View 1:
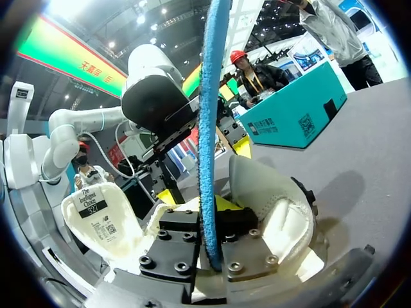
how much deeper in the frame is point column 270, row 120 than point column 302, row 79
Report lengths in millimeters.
Measured from the camera, point column 270, row 120 sits behind point column 302, row 79 by 99 mm.
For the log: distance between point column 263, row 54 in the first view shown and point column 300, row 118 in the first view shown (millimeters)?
Measured in 3D, the distance from point column 263, row 54 in the first view shown to point column 300, row 118 in the first view shown is 8824 mm.
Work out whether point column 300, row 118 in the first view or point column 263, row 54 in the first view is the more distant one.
Between point column 263, row 54 in the first view and point column 300, row 118 in the first view, the one that lies farther from the camera is point column 263, row 54 in the first view.
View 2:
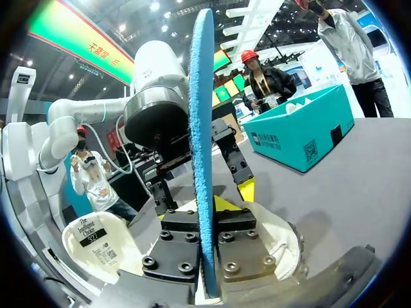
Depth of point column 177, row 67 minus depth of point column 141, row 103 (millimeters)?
Depth-wise, point column 177, row 67 exceeds point column 141, row 103 by 85 mm.
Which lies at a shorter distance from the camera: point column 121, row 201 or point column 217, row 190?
Looking at point column 121, row 201 and point column 217, row 190, what sits nearer the lens is point column 217, row 190.
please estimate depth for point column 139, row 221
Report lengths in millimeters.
From where the picture was taken, point column 139, row 221 is about 437 mm away.
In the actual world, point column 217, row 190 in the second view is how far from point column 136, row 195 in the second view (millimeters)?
From point column 217, row 190 in the second view to point column 136, row 195 in the second view it is 2062 mm.
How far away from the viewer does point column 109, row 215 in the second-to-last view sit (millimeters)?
The camera's distance to point column 109, row 215 in the second-to-last view comes out to 102 mm.
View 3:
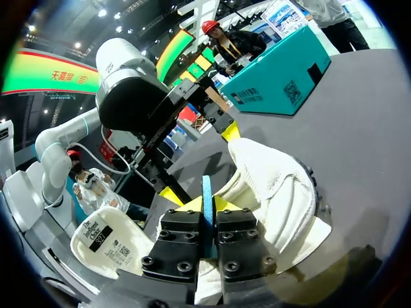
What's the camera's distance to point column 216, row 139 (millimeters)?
Looking through the camera, point column 216, row 139 is about 578 mm away.
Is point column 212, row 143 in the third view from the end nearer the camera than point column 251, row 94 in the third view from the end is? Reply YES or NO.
YES
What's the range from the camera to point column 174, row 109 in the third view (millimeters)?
Relative to the camera, point column 174, row 109 in the third view sits at a depth of 151 mm.
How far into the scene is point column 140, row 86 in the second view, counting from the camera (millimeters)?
The camera is separated from point column 140, row 86 in the second view by 176 mm.
